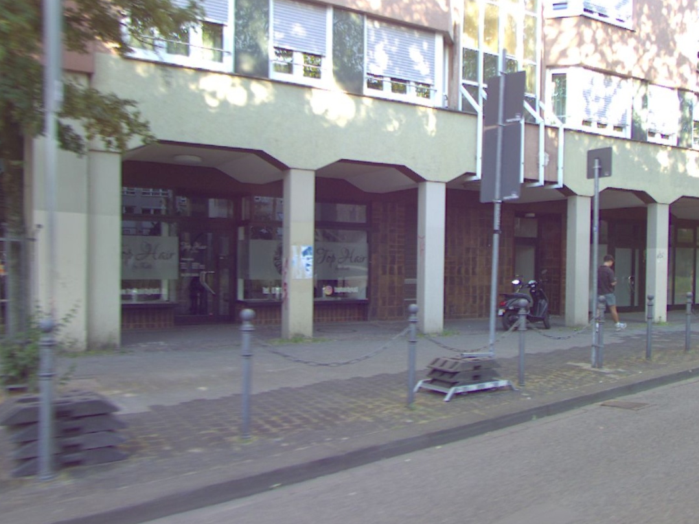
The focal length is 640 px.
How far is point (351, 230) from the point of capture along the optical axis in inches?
646

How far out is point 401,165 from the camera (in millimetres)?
13337

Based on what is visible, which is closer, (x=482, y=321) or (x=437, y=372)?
(x=437, y=372)

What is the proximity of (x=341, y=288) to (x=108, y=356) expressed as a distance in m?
6.74

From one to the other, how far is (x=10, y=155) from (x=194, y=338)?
5.58 m

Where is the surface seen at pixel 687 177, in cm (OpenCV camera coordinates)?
(919, -222, 1797)

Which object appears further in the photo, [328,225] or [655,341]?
[328,225]

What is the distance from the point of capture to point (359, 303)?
1585cm

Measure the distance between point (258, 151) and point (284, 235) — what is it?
1.56 m

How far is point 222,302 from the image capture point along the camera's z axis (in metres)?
16.5

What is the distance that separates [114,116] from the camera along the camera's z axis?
7.04 metres

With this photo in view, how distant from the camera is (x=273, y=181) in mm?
14296

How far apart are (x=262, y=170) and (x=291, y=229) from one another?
1598mm

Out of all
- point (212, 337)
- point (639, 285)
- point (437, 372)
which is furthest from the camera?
point (639, 285)

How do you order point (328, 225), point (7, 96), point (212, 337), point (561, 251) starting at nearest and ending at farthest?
point (7, 96) → point (212, 337) → point (328, 225) → point (561, 251)

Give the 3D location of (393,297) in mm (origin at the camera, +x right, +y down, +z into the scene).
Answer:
(1076, 858, 15988)

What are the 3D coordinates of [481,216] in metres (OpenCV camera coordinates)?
(3.54, -1.19, 17.46)

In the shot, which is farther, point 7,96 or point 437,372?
point 437,372

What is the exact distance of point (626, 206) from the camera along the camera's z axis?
20982 millimetres

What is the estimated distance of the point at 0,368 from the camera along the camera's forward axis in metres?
6.31

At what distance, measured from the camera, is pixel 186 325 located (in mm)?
13539

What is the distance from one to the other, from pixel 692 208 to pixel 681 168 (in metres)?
4.57

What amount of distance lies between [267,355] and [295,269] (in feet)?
8.27
